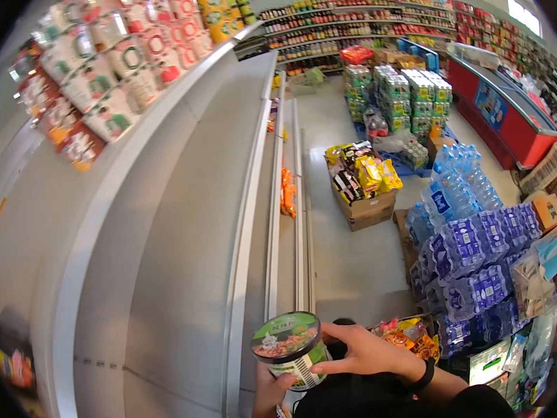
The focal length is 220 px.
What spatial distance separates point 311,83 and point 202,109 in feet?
9.233

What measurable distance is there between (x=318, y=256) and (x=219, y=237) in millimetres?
1131

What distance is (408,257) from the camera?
1383mm

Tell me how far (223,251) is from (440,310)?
1040mm

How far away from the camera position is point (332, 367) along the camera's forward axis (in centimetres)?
24.4

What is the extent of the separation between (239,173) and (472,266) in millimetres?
1001

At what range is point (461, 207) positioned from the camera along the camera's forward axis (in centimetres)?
86.5

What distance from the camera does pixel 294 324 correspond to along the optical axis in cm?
30.8

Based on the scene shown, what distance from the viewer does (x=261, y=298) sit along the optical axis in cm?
68.2

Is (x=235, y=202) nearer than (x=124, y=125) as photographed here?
No

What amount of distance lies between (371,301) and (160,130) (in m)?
1.647

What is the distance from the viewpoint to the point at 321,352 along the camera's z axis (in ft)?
0.887

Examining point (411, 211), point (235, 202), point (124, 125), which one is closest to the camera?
point (124, 125)

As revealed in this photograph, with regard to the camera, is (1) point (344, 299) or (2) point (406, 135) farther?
(2) point (406, 135)

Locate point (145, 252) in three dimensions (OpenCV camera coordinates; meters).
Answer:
(-0.478, 0.153, 0.653)

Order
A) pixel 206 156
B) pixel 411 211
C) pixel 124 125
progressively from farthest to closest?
pixel 411 211 → pixel 206 156 → pixel 124 125

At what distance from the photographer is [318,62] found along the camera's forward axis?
3.311 metres

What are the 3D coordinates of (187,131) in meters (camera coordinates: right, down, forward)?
(-0.477, -0.405, 1.004)

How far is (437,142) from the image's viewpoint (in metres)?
1.475

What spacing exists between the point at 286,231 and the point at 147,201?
2.558 ft

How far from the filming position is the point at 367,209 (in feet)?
4.785

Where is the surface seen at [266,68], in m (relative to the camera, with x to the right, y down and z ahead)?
(-0.086, -0.926, 1.195)

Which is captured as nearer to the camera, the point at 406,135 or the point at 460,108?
the point at 406,135
